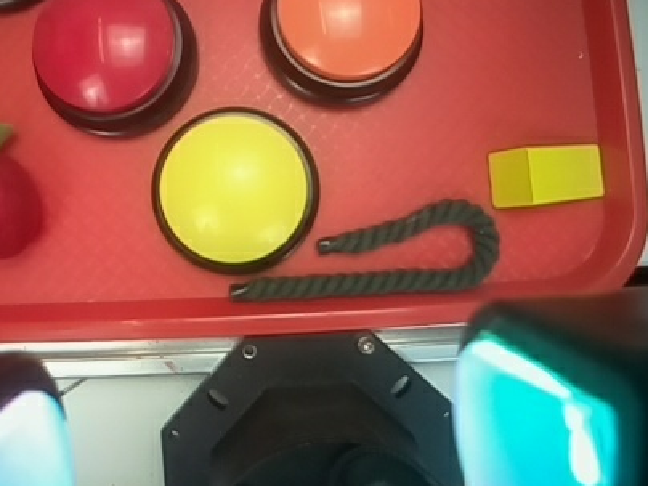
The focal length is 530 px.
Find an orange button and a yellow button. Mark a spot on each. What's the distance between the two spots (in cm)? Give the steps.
Orange button: pixel (345, 15), depth ≈ 26.3 cm
Yellow button: pixel (238, 183), depth ≈ 25.5 cm
Gap in the image plane ≈ 10.0 cm
Depth gap = 26.3 - 25.5 = 0.8 cm
Straight-line distance = √(gap in the image plane² + depth gap²) = √(10.0² + 0.8²) = 10.0 cm
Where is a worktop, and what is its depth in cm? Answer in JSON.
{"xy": [101, 356], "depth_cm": 29.0}
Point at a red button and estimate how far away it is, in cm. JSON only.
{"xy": [105, 45], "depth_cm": 26.0}
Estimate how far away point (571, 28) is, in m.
0.303
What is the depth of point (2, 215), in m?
0.259
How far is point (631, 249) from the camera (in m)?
0.283
